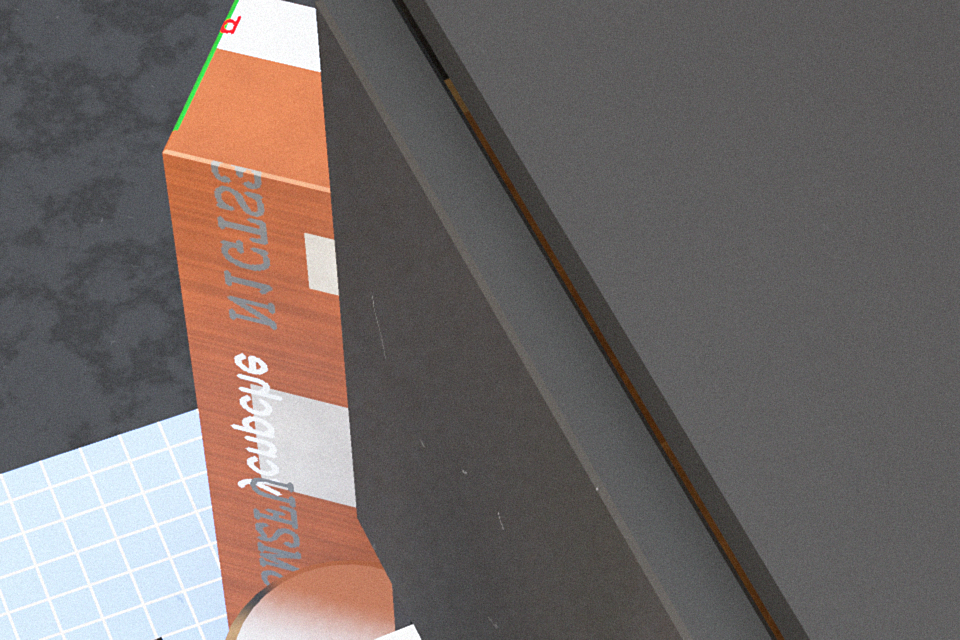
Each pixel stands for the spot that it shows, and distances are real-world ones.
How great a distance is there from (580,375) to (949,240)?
0.191 feet

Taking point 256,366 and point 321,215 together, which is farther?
point 256,366

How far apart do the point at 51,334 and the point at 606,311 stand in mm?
1767

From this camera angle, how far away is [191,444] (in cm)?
113.2

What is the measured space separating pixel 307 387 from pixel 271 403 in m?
0.016

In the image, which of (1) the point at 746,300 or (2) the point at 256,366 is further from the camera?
(2) the point at 256,366

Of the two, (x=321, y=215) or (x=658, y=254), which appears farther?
(x=321, y=215)

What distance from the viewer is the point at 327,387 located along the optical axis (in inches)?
38.00

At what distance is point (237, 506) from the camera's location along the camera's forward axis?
1027mm

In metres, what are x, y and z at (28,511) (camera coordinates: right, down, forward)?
(-0.139, 0.059, 1.118)

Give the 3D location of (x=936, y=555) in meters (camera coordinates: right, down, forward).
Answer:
(0.063, 0.033, 0.506)

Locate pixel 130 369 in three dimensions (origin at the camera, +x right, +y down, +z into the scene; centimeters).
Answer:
(-21.7, 3.1, 226.1)

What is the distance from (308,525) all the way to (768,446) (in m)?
0.516

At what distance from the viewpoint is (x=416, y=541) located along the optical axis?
0.661 meters

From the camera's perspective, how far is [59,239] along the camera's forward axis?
2324mm

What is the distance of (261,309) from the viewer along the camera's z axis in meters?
0.946

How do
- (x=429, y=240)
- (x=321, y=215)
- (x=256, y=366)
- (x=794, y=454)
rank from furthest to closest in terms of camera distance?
(x=256, y=366) > (x=321, y=215) > (x=429, y=240) > (x=794, y=454)

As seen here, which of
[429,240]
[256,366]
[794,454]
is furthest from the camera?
[256,366]

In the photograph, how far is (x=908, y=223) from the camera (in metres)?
0.541

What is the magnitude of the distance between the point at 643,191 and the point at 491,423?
51 millimetres

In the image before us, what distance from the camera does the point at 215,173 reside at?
0.905 metres

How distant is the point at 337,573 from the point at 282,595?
0.016m

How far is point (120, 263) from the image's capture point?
2.311m
